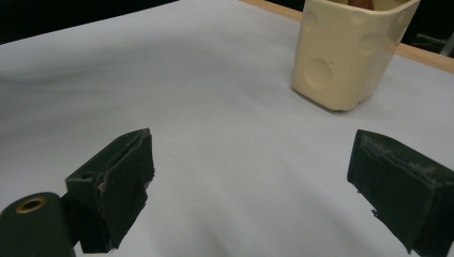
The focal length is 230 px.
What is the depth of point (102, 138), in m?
0.24
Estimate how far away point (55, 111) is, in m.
0.28
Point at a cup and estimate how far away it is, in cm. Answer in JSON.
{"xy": [347, 48], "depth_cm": 20.8}
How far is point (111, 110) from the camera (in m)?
0.28
